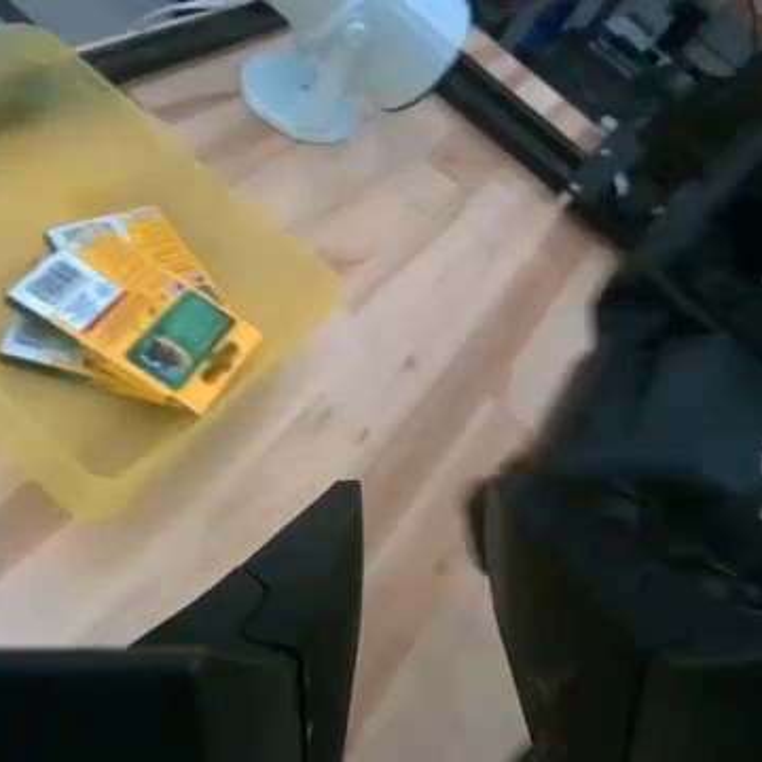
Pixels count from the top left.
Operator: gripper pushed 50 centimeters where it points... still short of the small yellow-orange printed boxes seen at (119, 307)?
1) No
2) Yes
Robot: 1
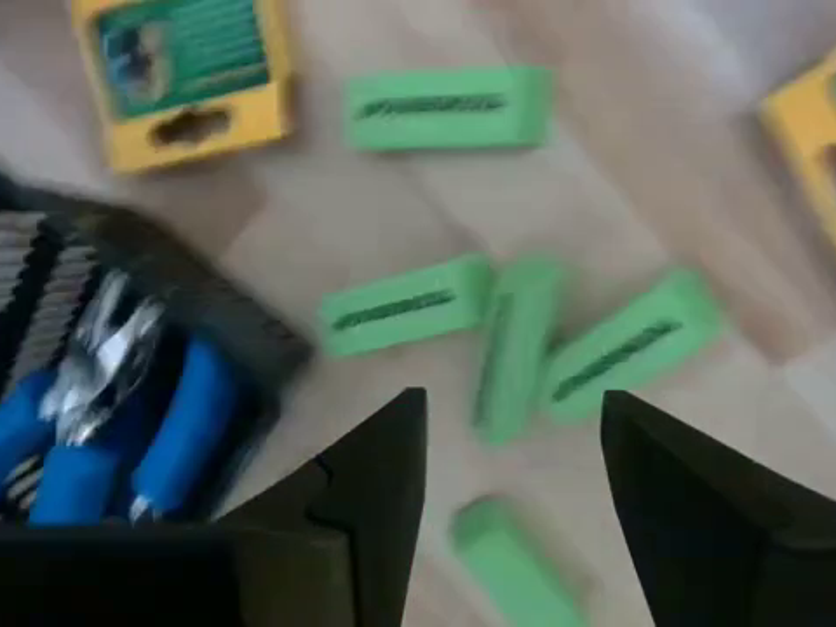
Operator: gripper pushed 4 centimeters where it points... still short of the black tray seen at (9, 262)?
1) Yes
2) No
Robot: 1
